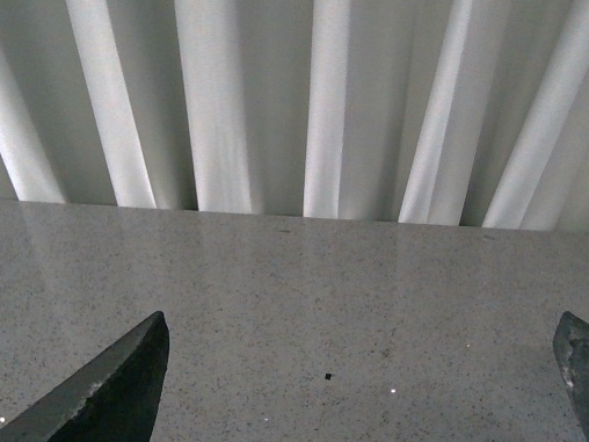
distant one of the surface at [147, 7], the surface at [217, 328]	The surface at [147, 7]
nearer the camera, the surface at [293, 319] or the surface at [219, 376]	The surface at [219, 376]
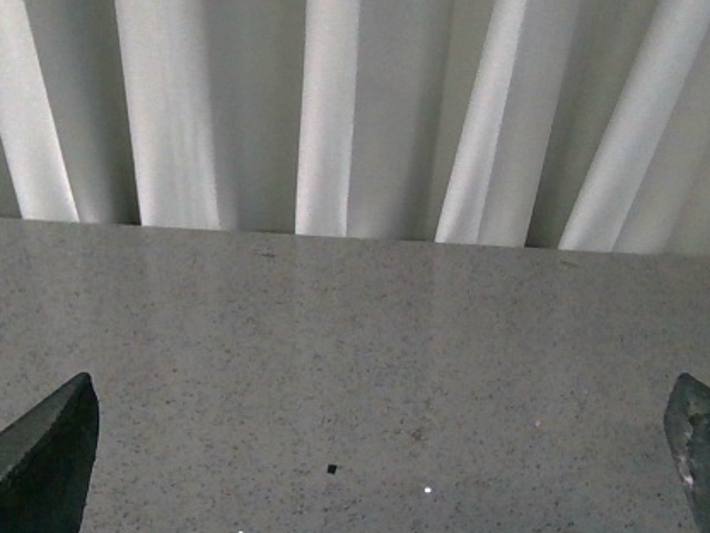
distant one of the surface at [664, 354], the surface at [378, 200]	The surface at [378, 200]
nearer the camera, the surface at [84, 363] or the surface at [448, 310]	The surface at [84, 363]
